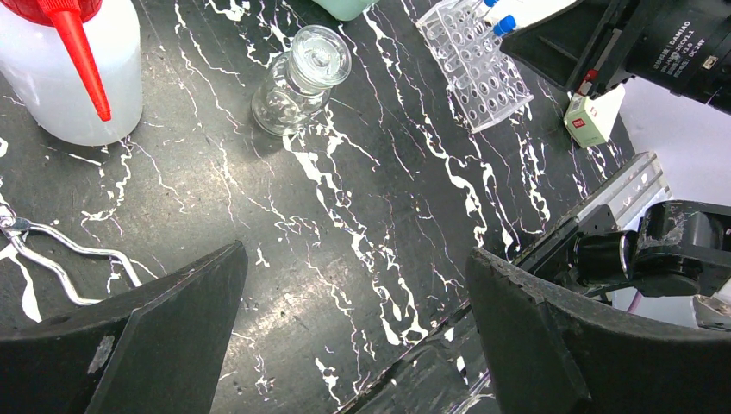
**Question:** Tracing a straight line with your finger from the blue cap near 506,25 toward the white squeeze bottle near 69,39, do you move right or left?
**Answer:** Left

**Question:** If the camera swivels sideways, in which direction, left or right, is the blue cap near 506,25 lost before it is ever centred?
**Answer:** Left

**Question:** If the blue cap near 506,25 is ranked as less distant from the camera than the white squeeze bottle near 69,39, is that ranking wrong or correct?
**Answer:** Wrong

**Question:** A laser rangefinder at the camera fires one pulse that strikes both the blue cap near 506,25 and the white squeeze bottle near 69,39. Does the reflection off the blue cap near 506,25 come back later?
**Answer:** Yes

